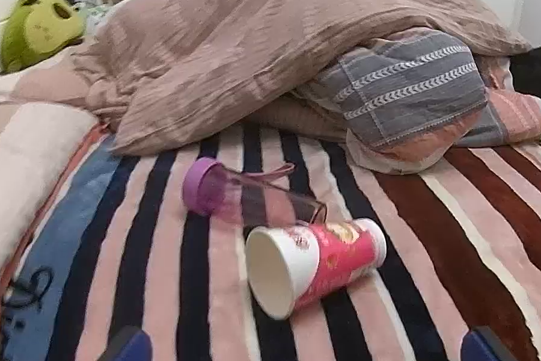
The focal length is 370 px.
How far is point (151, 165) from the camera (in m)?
0.54
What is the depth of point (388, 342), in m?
0.32
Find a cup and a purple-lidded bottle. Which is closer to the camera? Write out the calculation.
Cup: at (316, 265), depth ≈ 30.8 cm
Purple-lidded bottle: at (243, 194), depth ≈ 42.4 cm
Comparison: 30.8 < 42.4
Answer: cup
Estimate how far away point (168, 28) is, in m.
0.64
